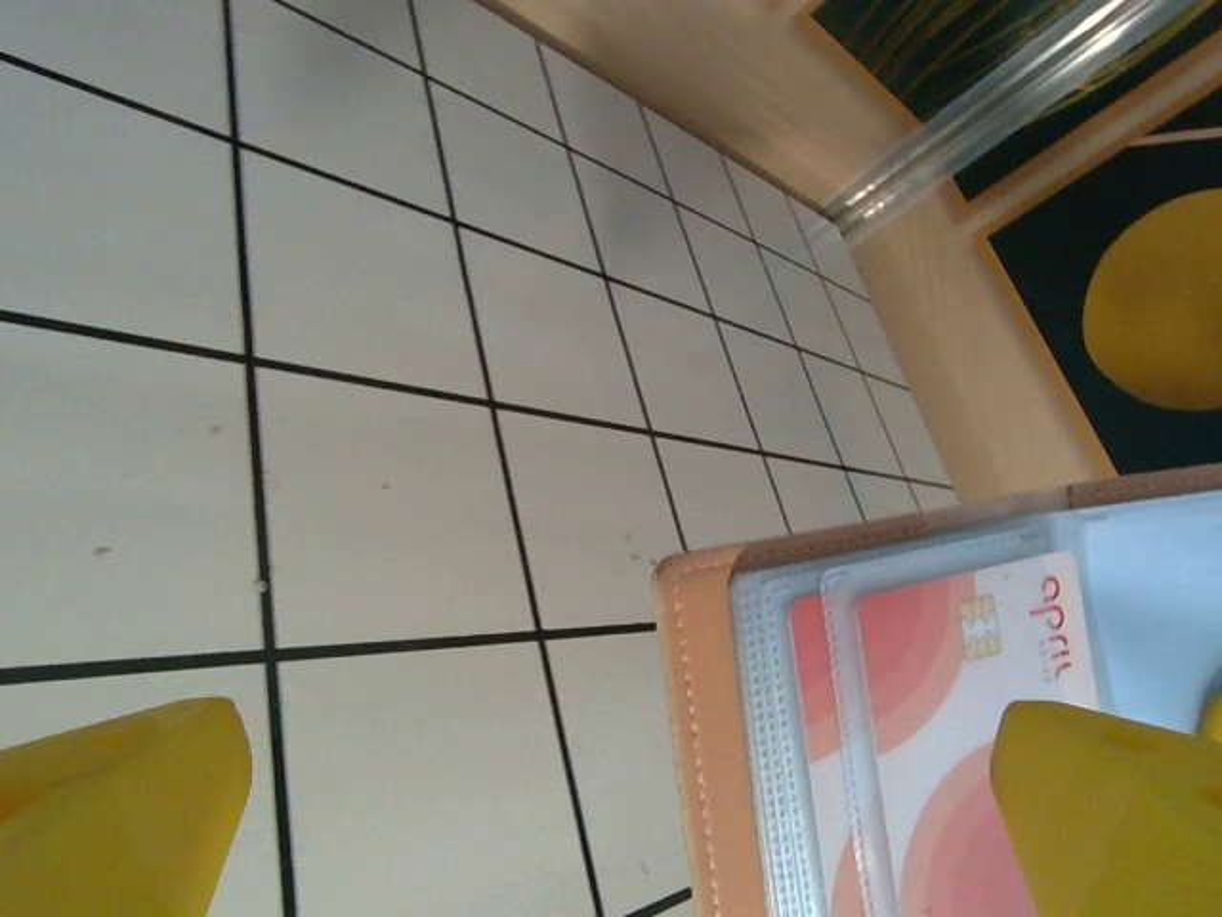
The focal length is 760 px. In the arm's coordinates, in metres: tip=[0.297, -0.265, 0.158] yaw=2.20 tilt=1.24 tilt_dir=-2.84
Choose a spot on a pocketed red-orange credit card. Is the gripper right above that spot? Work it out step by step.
Pocketed red-orange credit card: pixel (934, 709)
Where the gripper would land: (201, 880)
Offset right in the picture ≈ 0.070 m
Offset up in the picture ≈ 0.017 m
Picture right, in the arm's axes = (cos(yaw), sin(yaw)) = (cos(2.20), sin(2.20)) = (-0.589, 0.808)
Picture up, in the arm's axes = (-sin(yaw), cos(yaw)) = (-0.808, -0.589)
Move = offset right * picture right + offset up * picture up = 0.070 * (-0.589, 0.808) + 0.017 * (-0.808, -0.589) = (-0.055, 0.047) m
Goal = tip + move = (0.297, -0.265) + (-0.055, 0.047) = (0.242, -0.218) m
Length of the move = sqrt((-0.055)^2 + 0.047^2) = 0.072 m
Lined up (within 0.02 m)? 0.072 >= 0.02, so no
